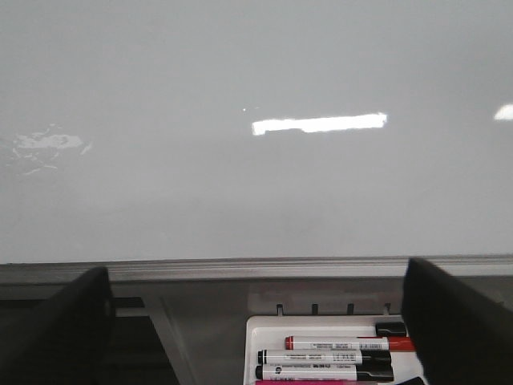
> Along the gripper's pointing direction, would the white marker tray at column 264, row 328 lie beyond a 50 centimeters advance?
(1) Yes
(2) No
(2)
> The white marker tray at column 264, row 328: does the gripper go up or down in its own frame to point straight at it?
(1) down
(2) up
(1)
